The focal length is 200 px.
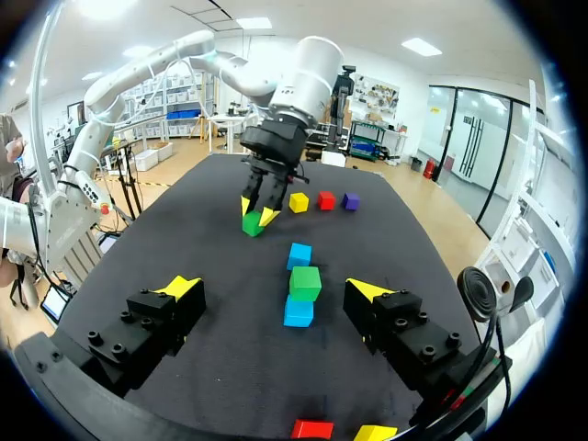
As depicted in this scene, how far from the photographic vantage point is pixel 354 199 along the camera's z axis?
0.437 meters

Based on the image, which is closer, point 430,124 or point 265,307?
point 265,307

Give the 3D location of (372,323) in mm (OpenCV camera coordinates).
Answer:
(40, 48, 68)

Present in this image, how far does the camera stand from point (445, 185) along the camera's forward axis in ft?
10.147

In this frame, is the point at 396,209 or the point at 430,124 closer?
the point at 396,209

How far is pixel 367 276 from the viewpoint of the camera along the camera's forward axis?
0.924 feet

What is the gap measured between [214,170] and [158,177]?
7.278 feet

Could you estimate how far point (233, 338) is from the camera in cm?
18.5

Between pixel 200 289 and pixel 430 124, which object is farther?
pixel 430 124

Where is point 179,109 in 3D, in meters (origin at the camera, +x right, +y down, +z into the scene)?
(-2.464, -2.528, 3.755)

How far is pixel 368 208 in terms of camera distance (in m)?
0.467

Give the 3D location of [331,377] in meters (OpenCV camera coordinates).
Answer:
(0.054, 0.178, 0.151)

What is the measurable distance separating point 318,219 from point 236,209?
0.174m

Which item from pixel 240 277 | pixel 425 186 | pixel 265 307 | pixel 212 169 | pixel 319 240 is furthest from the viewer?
pixel 425 186

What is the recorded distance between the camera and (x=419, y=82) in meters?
3.004

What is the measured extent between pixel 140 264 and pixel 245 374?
232 millimetres

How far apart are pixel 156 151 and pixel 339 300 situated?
3287mm

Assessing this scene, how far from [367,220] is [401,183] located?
10.277ft

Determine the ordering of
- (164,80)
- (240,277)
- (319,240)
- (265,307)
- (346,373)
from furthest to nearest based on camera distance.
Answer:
(164,80) > (319,240) > (240,277) > (265,307) > (346,373)

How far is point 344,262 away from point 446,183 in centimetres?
450.3

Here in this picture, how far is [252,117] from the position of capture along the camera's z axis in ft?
7.452

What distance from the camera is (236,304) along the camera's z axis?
225 millimetres

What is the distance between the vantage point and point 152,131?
3.840 metres
